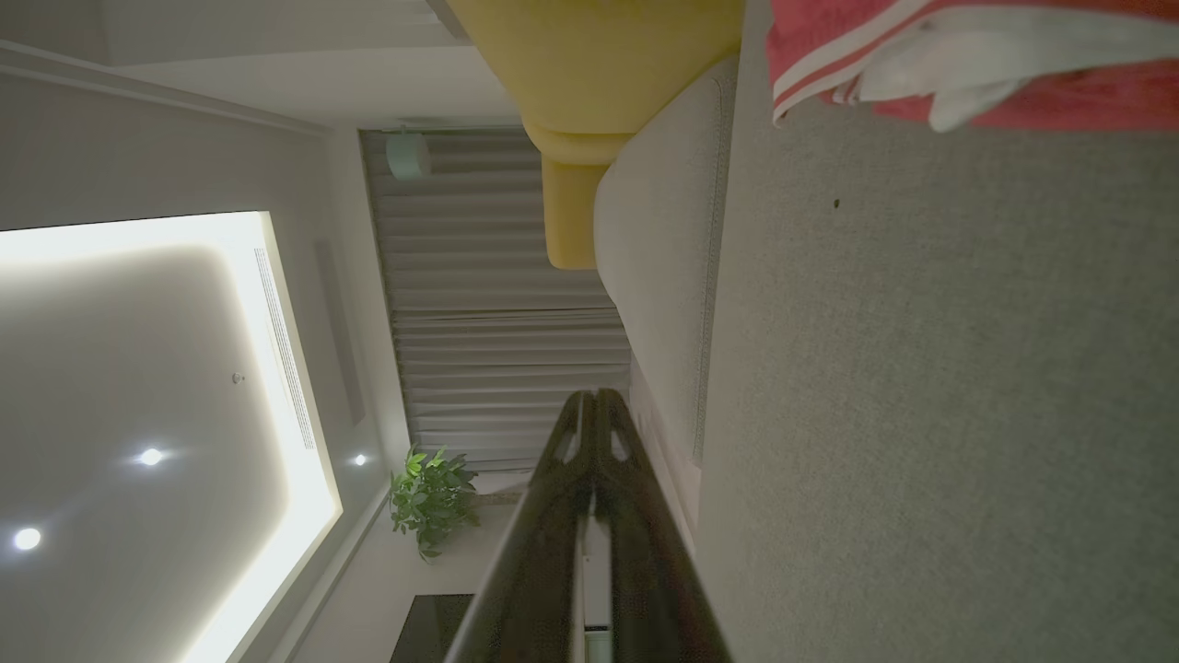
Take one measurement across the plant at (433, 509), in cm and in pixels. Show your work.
True size ≈ 72.3 cm
Edge pixels: (432, 459), (435, 556)
Size in the image = √((435 - 432)² + (556 - 459)²) = 97 px
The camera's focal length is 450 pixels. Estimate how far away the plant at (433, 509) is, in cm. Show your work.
Depth = focal length · true size / size in the image = 450 · 72.3 / 97 = 335.4 cm
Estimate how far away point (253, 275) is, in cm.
270.8
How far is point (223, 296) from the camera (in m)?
2.489
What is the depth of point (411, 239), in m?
3.588
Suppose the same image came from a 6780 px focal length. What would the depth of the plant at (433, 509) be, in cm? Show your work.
Depth = focal length · true size / size in the image = 6780 · 72.3 / 97 = 5053.5 cm
